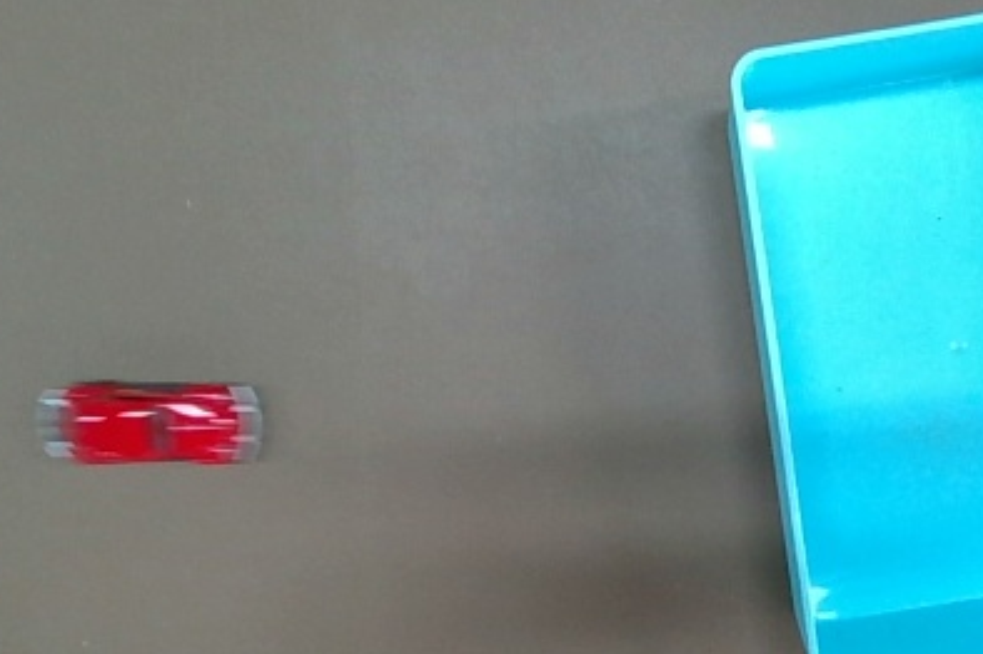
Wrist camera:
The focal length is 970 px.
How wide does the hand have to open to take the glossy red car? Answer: 4.3 cm
